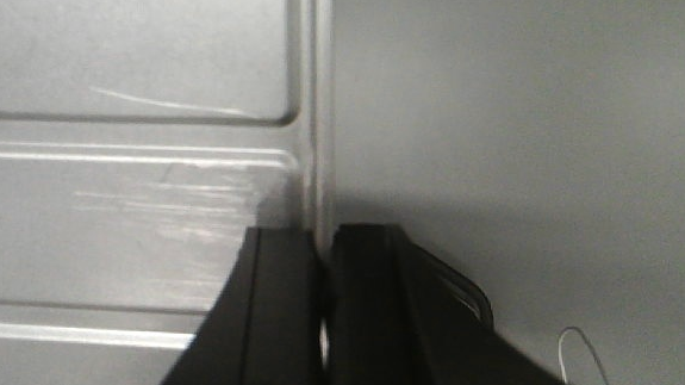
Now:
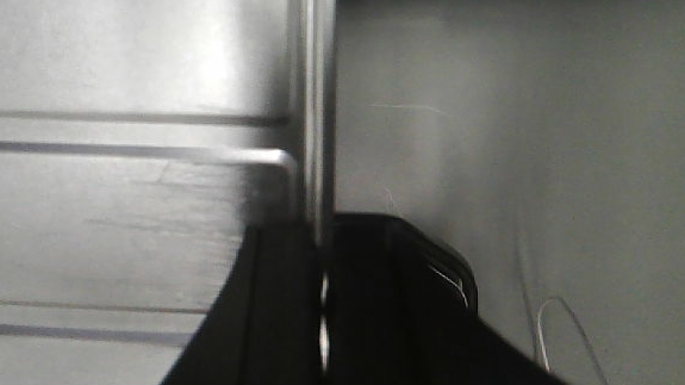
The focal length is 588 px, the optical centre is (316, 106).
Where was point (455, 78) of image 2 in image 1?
[478, 102]
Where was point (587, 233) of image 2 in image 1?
[611, 261]
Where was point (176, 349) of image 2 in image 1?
hidden
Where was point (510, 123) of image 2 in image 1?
[533, 149]
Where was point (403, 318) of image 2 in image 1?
on the gripper
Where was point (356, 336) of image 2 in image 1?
on the gripper
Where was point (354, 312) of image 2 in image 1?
on the gripper
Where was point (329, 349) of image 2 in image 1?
on the gripper
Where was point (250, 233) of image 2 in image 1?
on the gripper
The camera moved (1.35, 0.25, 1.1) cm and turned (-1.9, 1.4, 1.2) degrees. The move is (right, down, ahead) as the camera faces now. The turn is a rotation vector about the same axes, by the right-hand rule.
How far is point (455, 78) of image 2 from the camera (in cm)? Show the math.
Same point in image 1: (478, 102)
Lens distortion: small
Corrected for the turn = (478, 102) rotated by (1.9, -1.4, -1.2) degrees = (462, 79)
Disparity in x = 462 - 455 = 7 px, too small to triangulate
Depth ≈ 94.5 cm
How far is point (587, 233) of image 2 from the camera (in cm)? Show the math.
Same point in image 1: (611, 261)
Lens distortion: small
Corrected for the turn = (611, 261) rotated by (1.9, -1.4, -1.2) degrees = (594, 233)
Disparity in x = 594 - 587 = 7 px, too small to triangulate
Depth ≈ 92.9 cm
